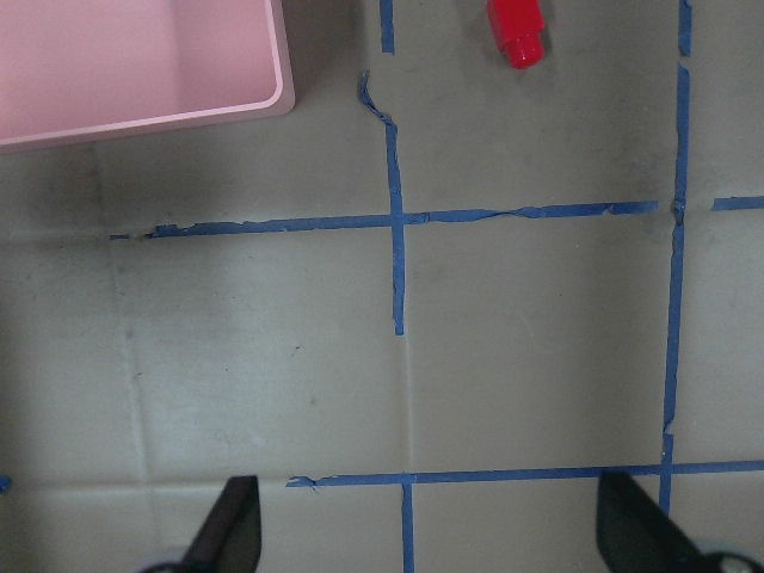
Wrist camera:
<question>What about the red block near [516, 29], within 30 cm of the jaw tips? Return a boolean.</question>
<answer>false</answer>
